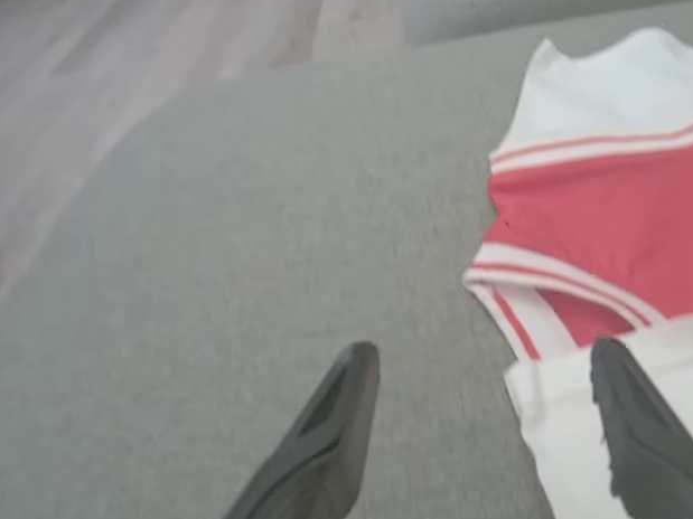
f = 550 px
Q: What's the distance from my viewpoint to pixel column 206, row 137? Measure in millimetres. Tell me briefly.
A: Seen from the camera, pixel column 206, row 137 lies at a depth of 390 millimetres.
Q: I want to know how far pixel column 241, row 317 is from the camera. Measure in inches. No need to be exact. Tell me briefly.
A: The range from the camera to pixel column 241, row 317 is 10 inches.
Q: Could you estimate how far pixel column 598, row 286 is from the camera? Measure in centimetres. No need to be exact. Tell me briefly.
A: From the lens, pixel column 598, row 286 is about 19 centimetres away.
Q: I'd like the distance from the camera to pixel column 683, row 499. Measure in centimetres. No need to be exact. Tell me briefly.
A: The range from the camera to pixel column 683, row 499 is 6 centimetres.
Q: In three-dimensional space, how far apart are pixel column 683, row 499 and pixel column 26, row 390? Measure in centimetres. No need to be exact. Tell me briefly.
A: The Euclidean distance from pixel column 683, row 499 to pixel column 26, row 390 measures 28 centimetres.
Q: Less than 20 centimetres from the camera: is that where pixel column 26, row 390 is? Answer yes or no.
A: no
